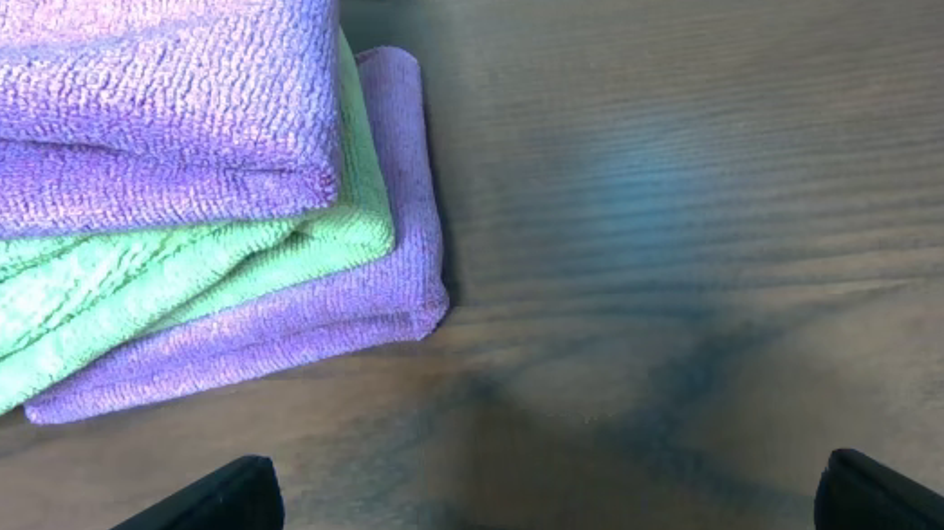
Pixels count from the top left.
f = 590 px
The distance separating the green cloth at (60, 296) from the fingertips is 14.4 cm.
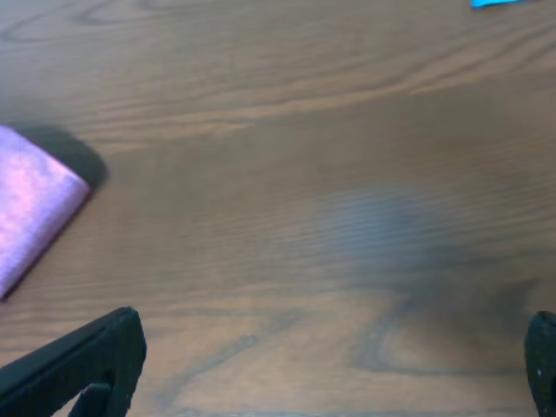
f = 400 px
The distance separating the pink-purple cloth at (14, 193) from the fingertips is 34.7 cm.
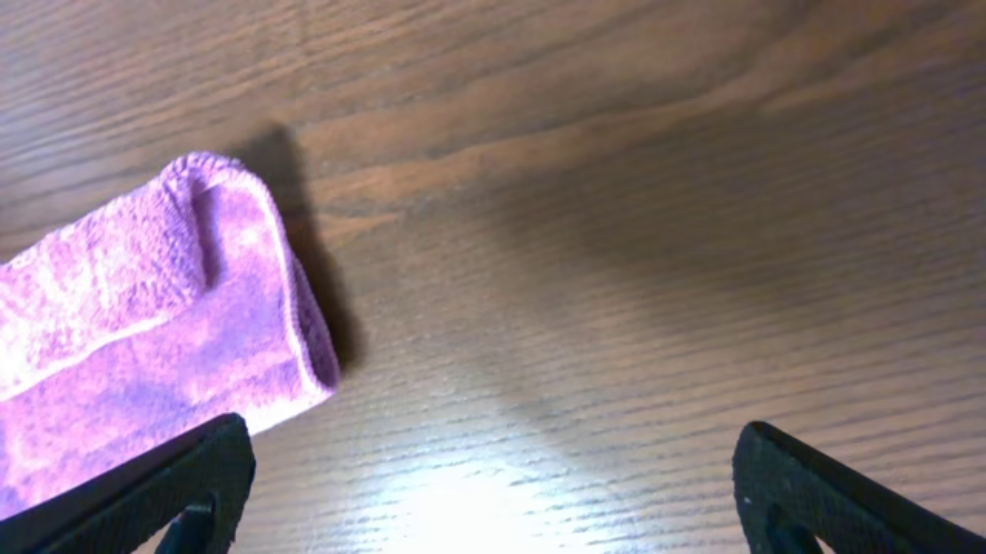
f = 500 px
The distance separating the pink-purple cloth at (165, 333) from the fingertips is 19.0 cm.
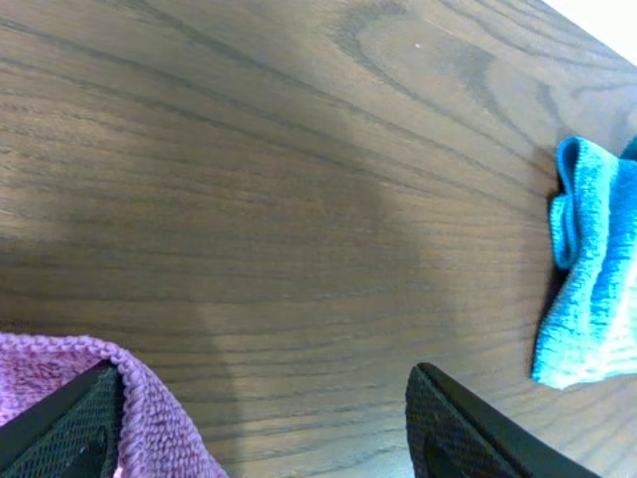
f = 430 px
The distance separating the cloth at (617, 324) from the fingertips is 25.4 cm.
